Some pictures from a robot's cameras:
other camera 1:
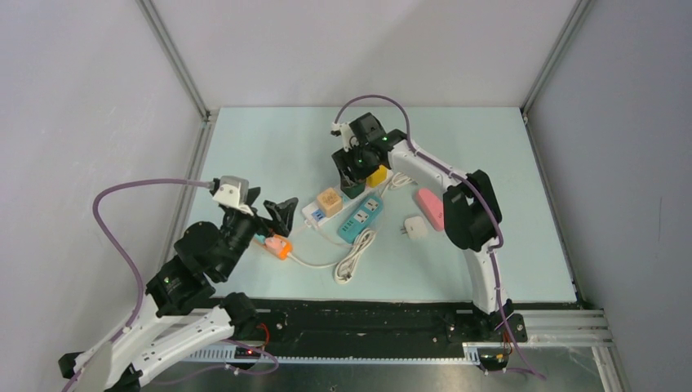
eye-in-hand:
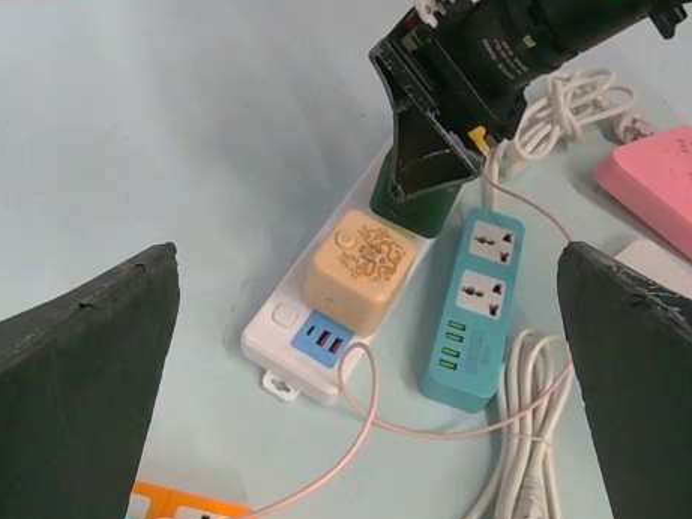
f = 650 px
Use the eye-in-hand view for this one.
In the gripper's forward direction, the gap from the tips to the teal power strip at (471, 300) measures 15.9 centimeters.
